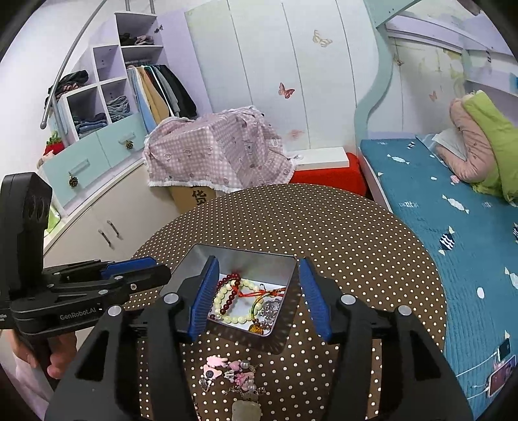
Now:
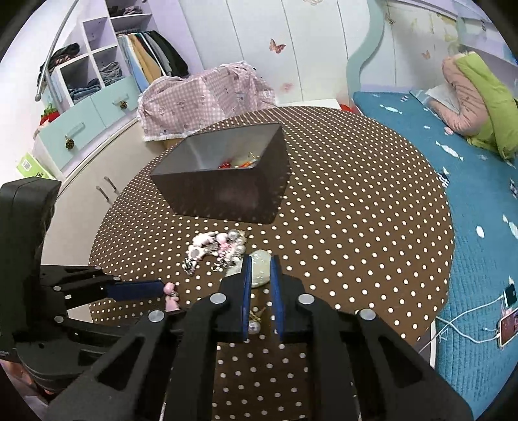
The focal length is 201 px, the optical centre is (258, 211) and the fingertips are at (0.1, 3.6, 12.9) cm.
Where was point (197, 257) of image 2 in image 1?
[212, 378]
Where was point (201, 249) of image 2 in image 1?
[215, 370]
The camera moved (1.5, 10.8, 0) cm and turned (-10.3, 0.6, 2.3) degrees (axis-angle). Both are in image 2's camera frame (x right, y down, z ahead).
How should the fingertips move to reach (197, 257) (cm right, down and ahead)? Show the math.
Match in image 1: (212, 378)
Lens distortion: too large to triangulate
Depth ≈ 18.8 cm
Right of the camera ≈ -6.0 cm
Down from the camera ≈ 4.6 cm
Offset = (right, down, depth) - fingertips = (-6.0, 4.6, 18.8) - (0.1, 3.6, 12.9) = (-6.1, 1.0, 5.9) cm
Between the fingers? no
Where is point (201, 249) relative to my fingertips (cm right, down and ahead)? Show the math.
Match in image 1: (215, 370)
Lens distortion: too large to triangulate
Depth ≈ 19.4 cm
Right of the camera ≈ -5.8 cm
Down from the camera ≈ 3.8 cm
Offset = (right, down, depth) - fingertips = (-5.8, 3.8, 19.4) - (0.1, 3.6, 12.9) = (-5.9, 0.2, 6.5) cm
Between the fingers? no
